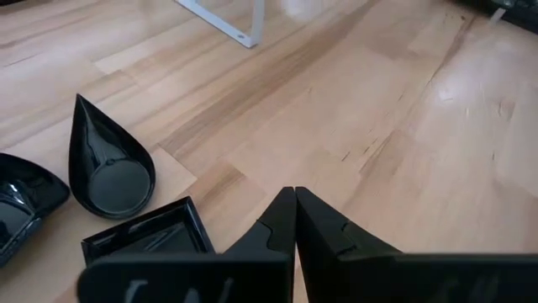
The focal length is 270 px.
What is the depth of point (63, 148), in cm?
19.8
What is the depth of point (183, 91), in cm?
24.9
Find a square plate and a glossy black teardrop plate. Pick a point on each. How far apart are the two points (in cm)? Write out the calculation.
Square plate: pixel (166, 231), depth: about 17.2 cm
Glossy black teardrop plate: pixel (111, 162), depth: about 18.8 cm
Gap in the image plane: about 6.2 cm
Depth gap = 18.8 - 17.2 = 1.6 cm
Distance = sqrt(gap in the image plane^2 + depth gap^2) = sqrt(6.2^2 + 1.6^2) = 6.4 cm
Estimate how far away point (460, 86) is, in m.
0.320
